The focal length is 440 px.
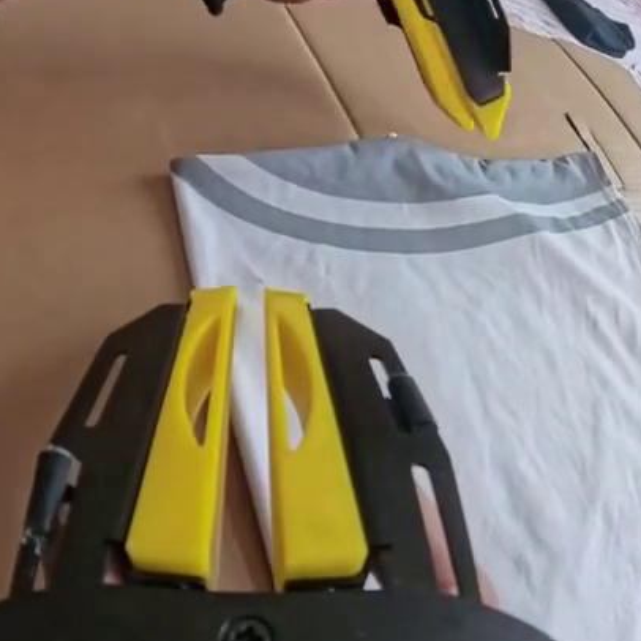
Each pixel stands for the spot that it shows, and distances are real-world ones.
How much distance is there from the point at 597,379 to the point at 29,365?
0.42m

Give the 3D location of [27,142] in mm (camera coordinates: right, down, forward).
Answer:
(-217, -134, 267)

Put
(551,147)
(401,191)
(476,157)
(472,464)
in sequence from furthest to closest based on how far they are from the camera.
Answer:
1. (551,147)
2. (476,157)
3. (401,191)
4. (472,464)

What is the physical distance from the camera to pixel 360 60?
42.6 cm

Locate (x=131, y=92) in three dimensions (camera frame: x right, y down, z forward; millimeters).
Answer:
(-152, -190, 314)

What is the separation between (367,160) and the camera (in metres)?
0.32

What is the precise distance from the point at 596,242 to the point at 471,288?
0.678ft

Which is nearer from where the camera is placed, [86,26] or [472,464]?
[472,464]

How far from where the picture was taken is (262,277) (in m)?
0.27

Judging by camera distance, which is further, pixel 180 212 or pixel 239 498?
pixel 180 212

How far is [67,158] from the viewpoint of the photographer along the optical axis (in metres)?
0.27

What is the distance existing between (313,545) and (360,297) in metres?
0.24

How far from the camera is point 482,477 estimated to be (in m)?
0.27

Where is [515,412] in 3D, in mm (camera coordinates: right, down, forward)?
(140, 65, 300)

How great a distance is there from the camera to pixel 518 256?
0.36 meters

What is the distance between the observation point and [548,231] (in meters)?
0.39

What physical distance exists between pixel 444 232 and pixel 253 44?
10.31 inches

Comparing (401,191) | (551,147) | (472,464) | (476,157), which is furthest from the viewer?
(551,147)

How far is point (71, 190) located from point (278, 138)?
0.548ft

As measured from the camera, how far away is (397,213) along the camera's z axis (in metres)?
0.33

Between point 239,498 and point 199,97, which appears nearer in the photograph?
point 239,498

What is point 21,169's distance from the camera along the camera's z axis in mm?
258

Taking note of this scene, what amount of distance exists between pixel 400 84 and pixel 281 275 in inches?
11.35
